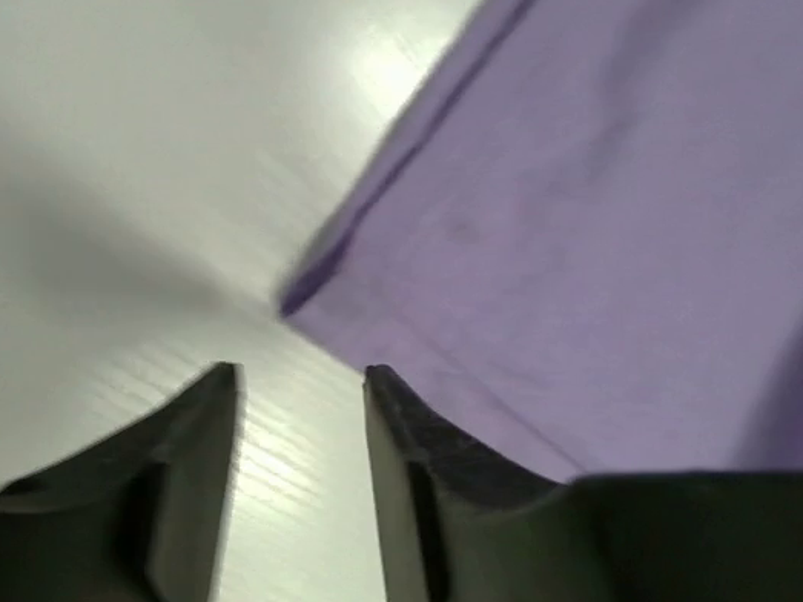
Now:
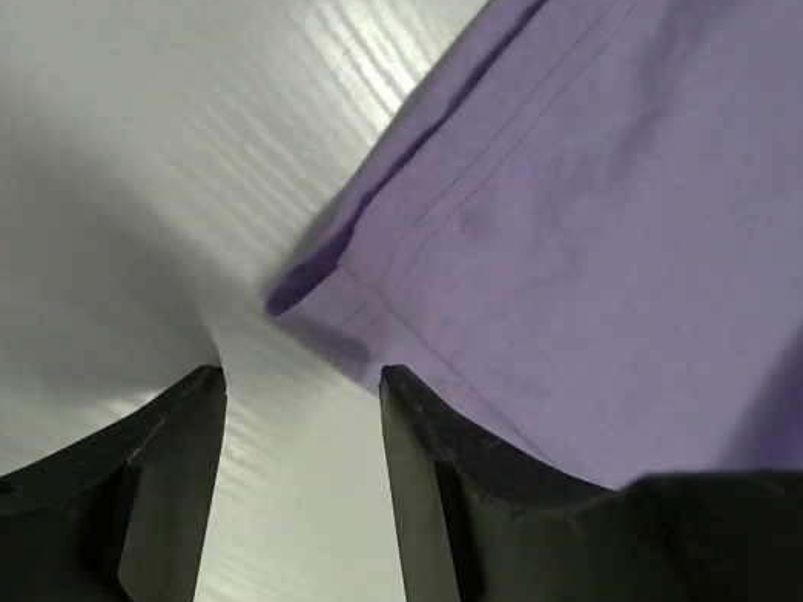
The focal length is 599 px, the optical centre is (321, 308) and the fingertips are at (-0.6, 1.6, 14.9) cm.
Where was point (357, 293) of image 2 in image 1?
[358, 296]
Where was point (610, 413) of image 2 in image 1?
[612, 398]
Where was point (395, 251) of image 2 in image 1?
[390, 257]
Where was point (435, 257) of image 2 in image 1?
[428, 261]
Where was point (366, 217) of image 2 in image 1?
[362, 228]
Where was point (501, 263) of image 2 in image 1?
[489, 261]
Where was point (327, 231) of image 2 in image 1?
[330, 242]
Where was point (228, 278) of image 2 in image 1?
[242, 287]
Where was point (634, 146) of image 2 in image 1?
[605, 154]
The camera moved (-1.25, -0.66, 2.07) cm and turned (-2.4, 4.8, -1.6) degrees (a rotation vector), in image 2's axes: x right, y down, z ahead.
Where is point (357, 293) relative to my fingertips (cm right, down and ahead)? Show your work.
Same point in image 1: (358, 296)
Lens distortion: small
Without the rotation = (358, 296) rotated by (2.4, -4.8, 1.6) degrees = (308, 271)
Shift in x = 308 - 357 = -49 px
Pixels from centre = 308 - 321 = -13 px
Depth = (focal length * move right - pixels from centre * move ahead) / shift = (599 * (-1.25) - (-13) * 2.07) / (-49) = (-748.75 - (-26.91)) / (-49) = -721.84 / (-49) = 14.7 cm
Right of the camera = (x - centre x) * depth / focal length = (357 - 321) * 14.7 / 599 = 0.9 cm
Down from the camera = (y - centre y) * depth / focal length = (293 - 308) * 14.7 / 599 = -0.4 cm
Offset = (right, down, depth) - fingertips = (0.9, -0.4, 14.7) - (-0.6, 1.6, 14.9) = (1.5, -2.0, -0.2) cm
Would the fingertips close on that exact spot? maybe
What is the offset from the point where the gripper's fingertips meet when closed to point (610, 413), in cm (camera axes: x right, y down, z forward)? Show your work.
Same point in image 1: (612, 398)
Lens distortion: small
Without the rotation = (612, 398) rotated by (2.4, -4.8, 1.6) degrees = (549, 377)
Shift in x = 549 - 610 = -61 px
Pixels from centre = 549 - 321 = 228 px
Depth = (focal length * move right - pixels from centre * move ahead) / shift = (599 * (-1.25) - 228 * 2.07) / (-61) = (-748.75 - 471.96) / (-61) = -1220.71 / (-61) = 20.0 cm
Right of the camera ≈ 9.8 cm
Down from the camera ≈ 3.5 cm
Offset = (right, down, depth) - fingertips = (9.8, 3.5, 20.0) - (-0.6, 1.6, 14.9) = (10.4, 1.9, 5.1) cm
Would the fingertips close on that exact spot? no
